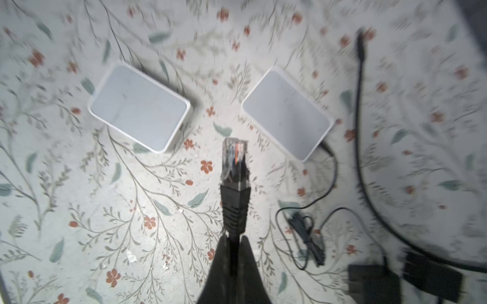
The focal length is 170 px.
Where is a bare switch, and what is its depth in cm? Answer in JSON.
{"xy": [138, 108], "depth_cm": 20.3}
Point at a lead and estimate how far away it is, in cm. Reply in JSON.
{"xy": [358, 121], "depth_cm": 22.6}
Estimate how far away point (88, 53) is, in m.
0.23
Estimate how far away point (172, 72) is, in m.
0.23
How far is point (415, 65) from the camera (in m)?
0.25
